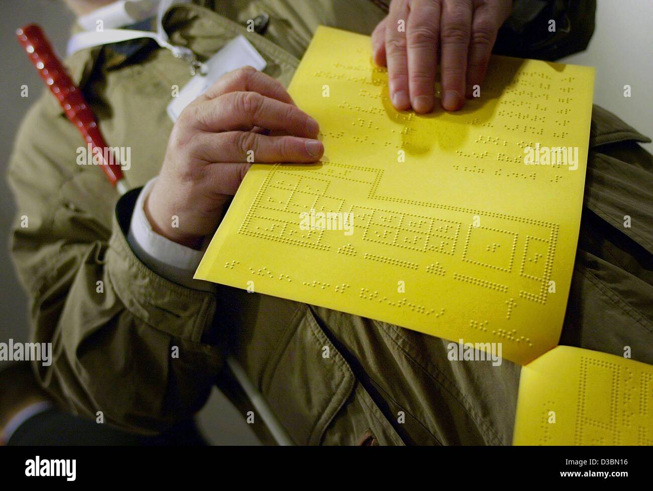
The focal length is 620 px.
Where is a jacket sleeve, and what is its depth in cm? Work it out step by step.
Location: (102, 292)
Edge pixels: (21, 125), (168, 425)
Apparent size = √((168 - 21)² + (425 - 125)²) = 334 px
True size ≈ 26.5 cm
Depth = focal length · true size / apparent size = 620 · 26.5 / 334 = 49.2 cm
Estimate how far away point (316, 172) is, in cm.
41.2
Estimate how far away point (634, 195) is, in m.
0.407
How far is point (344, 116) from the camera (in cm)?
44.2
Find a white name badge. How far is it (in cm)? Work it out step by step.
Location: (215, 71)
Edge pixels: (167, 110), (252, 45)
Apparent size = √((252 - 167)² + (110 - 45)²) = 107 px
True size ≈ 8.9 cm
Depth = focal length · true size / apparent size = 620 · 8.9 / 107 = 51.6 cm
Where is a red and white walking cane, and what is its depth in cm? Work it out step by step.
Location: (69, 99)
Edge pixels: (25, 26), (125, 191)
Apparent size = √((125 - 25)² + (191 - 26)²) = 193 px
True size ≈ 17.3 cm
Depth = focal length · true size / apparent size = 620 · 17.3 / 193 = 55.6 cm
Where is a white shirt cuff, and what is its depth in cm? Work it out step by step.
Location: (162, 248)
Edge pixels: (133, 212), (196, 288)
Apparent size = √((196 - 133)² + (288 - 212)²) = 99 px
True size ≈ 7.2 cm
Depth = focal length · true size / apparent size = 620 · 7.2 / 99 = 45.1 cm
